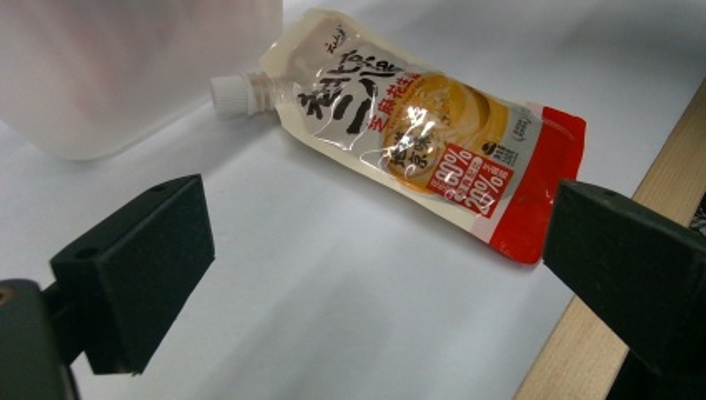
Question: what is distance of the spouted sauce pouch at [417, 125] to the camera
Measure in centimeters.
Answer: 16.4 centimeters

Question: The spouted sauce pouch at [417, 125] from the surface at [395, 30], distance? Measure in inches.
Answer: 3.8 inches

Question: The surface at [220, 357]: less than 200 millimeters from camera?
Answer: Yes

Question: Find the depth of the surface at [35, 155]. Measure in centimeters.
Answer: 16.8 centimeters

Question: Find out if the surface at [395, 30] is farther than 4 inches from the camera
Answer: Yes

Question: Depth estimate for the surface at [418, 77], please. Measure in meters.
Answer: 0.182 meters

